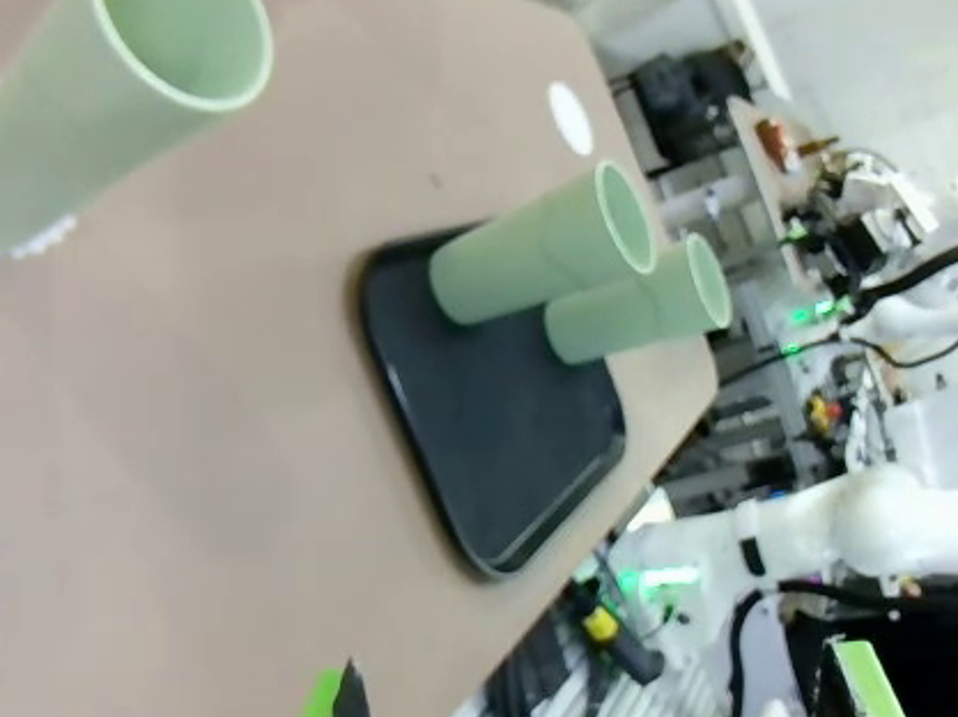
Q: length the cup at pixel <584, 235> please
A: 17.1 cm.
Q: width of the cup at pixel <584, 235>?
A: 6.9 cm.
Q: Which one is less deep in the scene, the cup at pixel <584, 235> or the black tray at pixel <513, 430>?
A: The cup.
